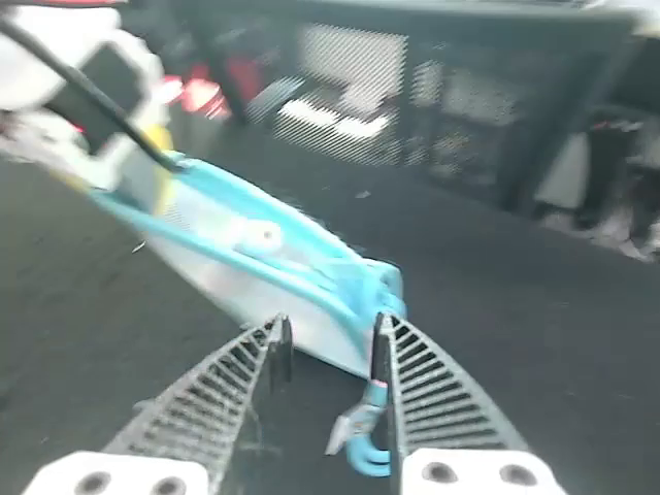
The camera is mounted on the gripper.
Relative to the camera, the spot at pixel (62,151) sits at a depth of 0.154 m.
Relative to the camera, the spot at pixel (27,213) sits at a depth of 0.464 m.
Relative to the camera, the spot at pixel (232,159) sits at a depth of 0.518 m.
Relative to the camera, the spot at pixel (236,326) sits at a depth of 0.362 m.
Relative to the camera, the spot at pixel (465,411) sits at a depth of 0.090 m.
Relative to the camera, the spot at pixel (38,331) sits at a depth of 0.365 m.
